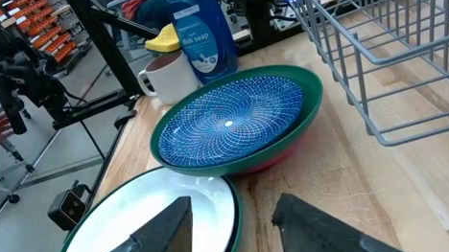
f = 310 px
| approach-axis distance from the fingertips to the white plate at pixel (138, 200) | 30 centimetres |
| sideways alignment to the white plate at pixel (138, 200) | 11 centimetres left |
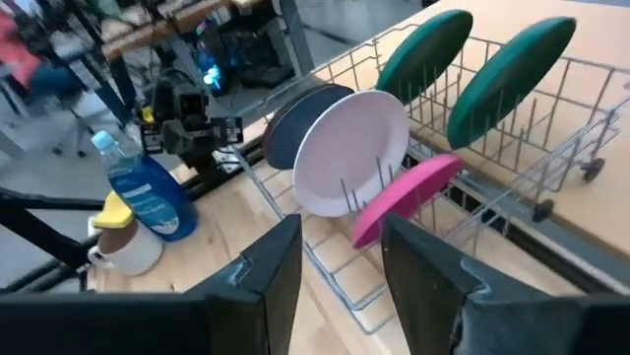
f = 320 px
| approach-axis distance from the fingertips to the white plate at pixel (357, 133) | 41 centimetres |
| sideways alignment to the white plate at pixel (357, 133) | 6 centimetres right |
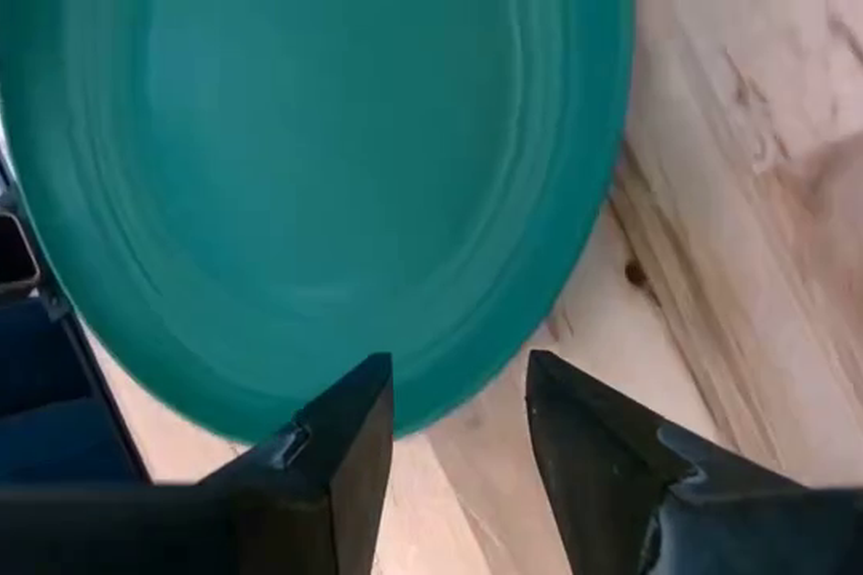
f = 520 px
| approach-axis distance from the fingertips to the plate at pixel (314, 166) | 10 centimetres |
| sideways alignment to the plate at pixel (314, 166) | 5 centimetres left |
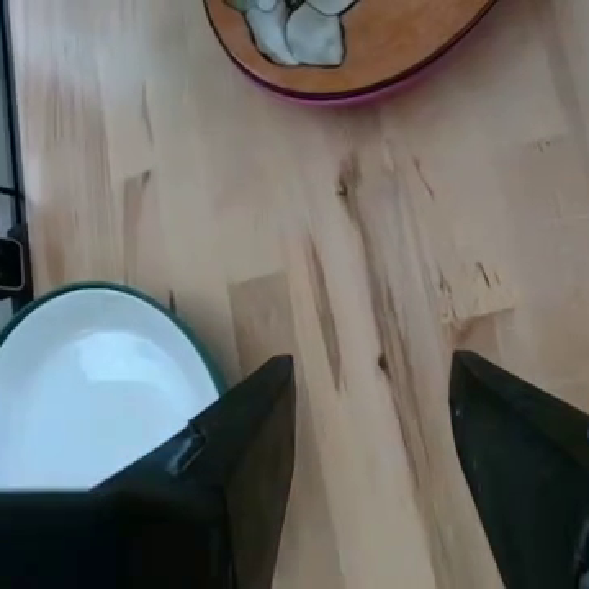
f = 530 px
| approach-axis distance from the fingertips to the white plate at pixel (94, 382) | 24 centimetres |
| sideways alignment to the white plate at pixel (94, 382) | 18 centimetres left |
